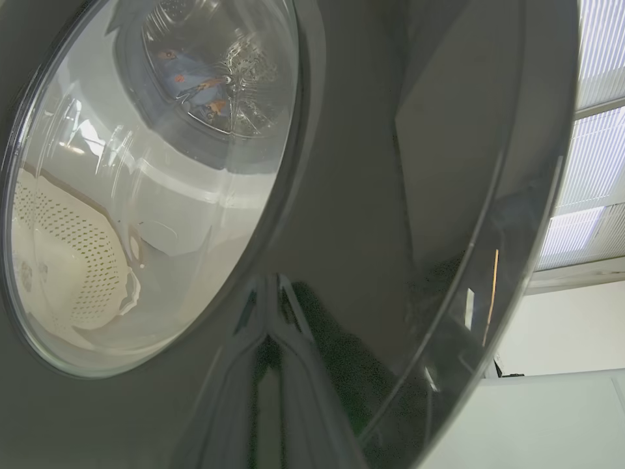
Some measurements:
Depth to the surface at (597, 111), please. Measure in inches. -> 52.7 in
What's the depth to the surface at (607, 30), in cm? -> 108.9 cm
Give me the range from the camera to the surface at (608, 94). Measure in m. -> 1.283 m
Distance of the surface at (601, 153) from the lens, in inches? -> 59.4 in
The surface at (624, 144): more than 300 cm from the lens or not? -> No
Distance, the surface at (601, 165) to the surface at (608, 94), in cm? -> 41.0 cm
